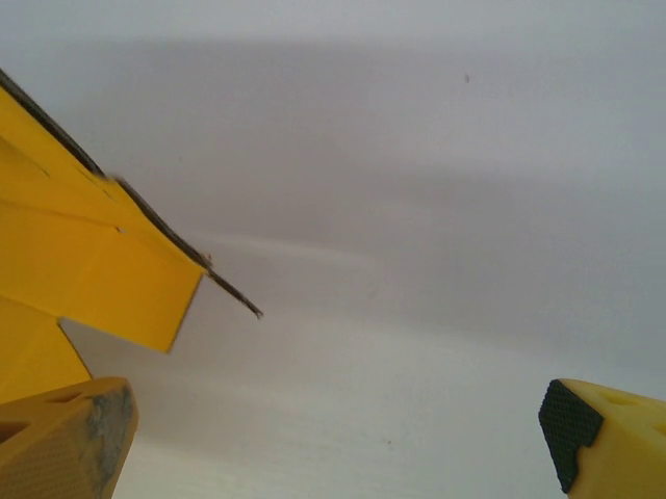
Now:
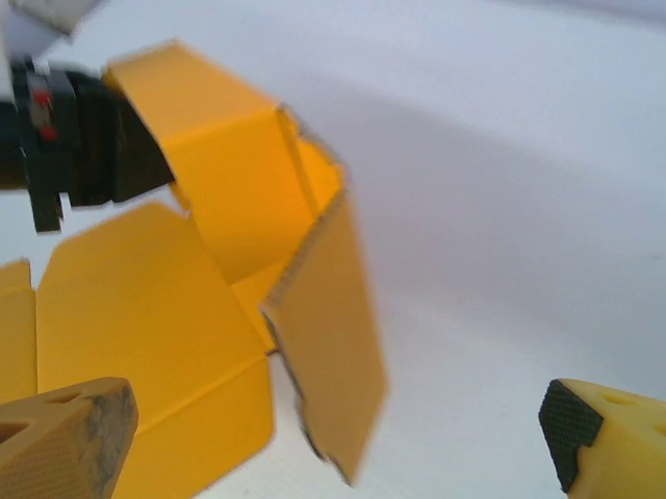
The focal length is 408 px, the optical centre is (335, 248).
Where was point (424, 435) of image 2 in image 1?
[297, 354]
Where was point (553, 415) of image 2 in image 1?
on the gripper
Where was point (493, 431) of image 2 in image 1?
[368, 317]
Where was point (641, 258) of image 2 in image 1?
[456, 82]
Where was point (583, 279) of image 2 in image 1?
[408, 124]
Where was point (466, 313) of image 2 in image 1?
[303, 206]
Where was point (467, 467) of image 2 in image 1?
[353, 366]
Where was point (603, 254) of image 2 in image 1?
[420, 91]
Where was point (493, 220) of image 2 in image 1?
[302, 100]
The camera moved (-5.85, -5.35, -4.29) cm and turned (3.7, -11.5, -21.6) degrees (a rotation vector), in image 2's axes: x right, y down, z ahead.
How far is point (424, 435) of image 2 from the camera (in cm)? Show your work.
Match in image 1: (297, 354)
Lens distortion: small
Without the rotation = (297, 354) rotated by (-3.7, 11.5, 21.6) degrees = (335, 375)
Disparity in x = 335 - 424 = -89 px
Pixels from centre = 335 - 335 = 0 px
Depth = (focal length × move right - pixels from centre × move ahead) / disparity = (408 × (-5.85) - 0 × (-4.29)) / (-89) = (-2386.8 - 0) / (-89) = -2386.8 / (-89) = 26.8 cm
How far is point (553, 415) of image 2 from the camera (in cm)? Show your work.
Match in image 1: it moves with the camera, so can't triangulate
Estimated depth ≈ 9.0 cm
